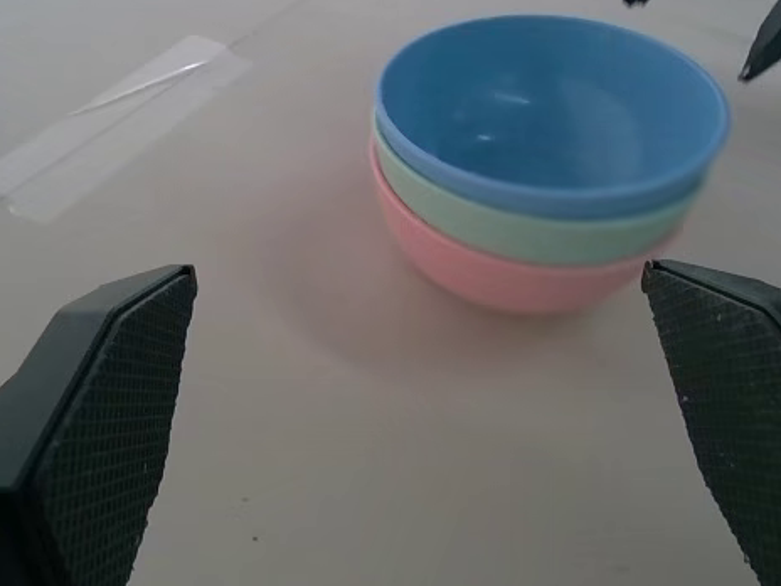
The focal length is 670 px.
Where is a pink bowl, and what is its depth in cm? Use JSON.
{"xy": [492, 273], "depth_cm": 23.1}
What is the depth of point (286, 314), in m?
0.277
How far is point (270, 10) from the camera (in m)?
0.463
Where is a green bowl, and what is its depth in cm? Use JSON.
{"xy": [527, 226], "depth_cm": 21.4}
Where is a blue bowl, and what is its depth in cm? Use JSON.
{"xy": [544, 115], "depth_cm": 30.4}
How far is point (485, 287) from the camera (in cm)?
23.8
